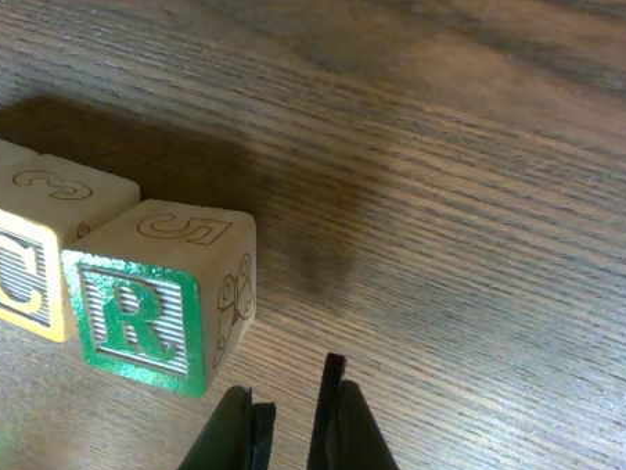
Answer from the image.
> What gripper opening do I need for the block located at (161, 268)?
42 mm
> What is the true 3D distance from the block located at (161, 268) to the cube located at (22, 211)?
33 mm
> Along the viewing direction, how far away is the cube located at (22, 211)?
90 mm
> Estimate the distance from the camera to the block located at (161, 268).
81 mm
